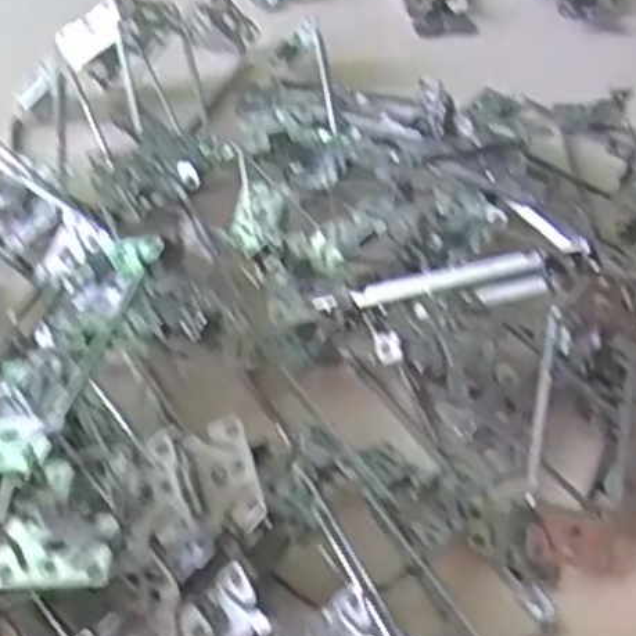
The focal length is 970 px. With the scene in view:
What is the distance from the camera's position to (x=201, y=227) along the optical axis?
1.316ft

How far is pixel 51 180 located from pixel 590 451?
0.243 metres

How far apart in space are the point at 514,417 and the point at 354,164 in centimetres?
12.7

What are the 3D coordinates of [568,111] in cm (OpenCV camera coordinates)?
(12.5, -10.3, 47.3)

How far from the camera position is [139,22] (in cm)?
45.3

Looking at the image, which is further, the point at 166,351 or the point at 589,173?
the point at 589,173

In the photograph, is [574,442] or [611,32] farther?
[611,32]

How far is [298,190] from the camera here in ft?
1.395

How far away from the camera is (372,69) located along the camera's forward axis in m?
0.474

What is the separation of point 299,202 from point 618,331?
14.8 centimetres

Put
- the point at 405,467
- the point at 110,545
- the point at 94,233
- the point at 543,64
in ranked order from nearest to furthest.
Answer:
the point at 110,545
the point at 405,467
the point at 94,233
the point at 543,64

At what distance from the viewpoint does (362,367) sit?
38.4 centimetres

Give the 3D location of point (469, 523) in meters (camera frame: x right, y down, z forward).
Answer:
(0.054, 0.073, 0.345)

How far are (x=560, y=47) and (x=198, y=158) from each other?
0.710 feet

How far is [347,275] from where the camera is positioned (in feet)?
1.328

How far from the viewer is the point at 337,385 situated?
0.383 m

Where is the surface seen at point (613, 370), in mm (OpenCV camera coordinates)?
(115, 21, 373)

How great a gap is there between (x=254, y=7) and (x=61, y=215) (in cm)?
18.3

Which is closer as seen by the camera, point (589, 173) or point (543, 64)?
point (589, 173)

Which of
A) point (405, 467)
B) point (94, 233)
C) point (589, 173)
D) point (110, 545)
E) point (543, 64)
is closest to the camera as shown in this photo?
point (110, 545)

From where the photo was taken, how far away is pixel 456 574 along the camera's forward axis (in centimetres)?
33.5

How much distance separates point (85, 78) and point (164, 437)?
0.220 meters

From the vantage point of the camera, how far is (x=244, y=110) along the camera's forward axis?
439mm
